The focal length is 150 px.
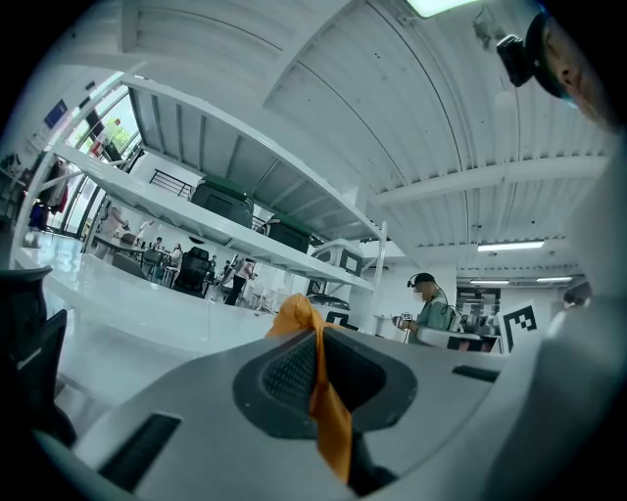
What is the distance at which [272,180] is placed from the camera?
0.836 meters

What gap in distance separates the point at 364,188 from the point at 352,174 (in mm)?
250

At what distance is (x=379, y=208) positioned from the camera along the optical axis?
2.071m

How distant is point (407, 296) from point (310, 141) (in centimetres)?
426.5

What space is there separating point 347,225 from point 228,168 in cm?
94.5

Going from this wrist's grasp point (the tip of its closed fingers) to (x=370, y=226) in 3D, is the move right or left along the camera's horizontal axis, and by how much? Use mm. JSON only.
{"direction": "right", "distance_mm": 397}

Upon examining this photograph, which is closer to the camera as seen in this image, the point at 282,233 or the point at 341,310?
the point at 282,233

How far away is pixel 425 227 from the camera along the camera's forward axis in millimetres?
2360

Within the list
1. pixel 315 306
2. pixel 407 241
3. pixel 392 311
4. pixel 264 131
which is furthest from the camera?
pixel 392 311

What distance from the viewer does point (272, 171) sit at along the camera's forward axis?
2.485ft

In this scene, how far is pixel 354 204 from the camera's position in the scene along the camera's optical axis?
1.662 metres

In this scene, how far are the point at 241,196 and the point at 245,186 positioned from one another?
0.382 meters

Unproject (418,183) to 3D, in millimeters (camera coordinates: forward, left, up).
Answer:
(1550, -1311, 876)

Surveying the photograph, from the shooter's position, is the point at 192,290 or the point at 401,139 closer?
the point at 401,139

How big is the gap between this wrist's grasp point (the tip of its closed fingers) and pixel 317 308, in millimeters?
901

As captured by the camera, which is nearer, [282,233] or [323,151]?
[282,233]

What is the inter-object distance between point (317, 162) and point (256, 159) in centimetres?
101.9

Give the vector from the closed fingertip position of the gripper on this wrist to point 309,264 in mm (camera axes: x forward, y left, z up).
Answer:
(564, 37, -4)

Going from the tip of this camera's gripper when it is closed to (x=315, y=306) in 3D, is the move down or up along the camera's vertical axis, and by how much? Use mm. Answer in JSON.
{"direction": "down", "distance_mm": 319}

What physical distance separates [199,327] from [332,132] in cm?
192.5

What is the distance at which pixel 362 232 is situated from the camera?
119.2cm

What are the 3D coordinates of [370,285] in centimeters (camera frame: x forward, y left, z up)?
(100.3, -39.4, -23.6)

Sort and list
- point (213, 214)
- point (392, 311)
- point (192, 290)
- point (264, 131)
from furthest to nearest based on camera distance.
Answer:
1. point (392, 311)
2. point (192, 290)
3. point (264, 131)
4. point (213, 214)

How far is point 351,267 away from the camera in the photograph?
0.979 m

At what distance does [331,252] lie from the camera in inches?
36.14

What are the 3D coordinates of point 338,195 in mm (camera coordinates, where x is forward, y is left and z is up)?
(823, -134, 334)

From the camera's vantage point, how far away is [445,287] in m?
3.095
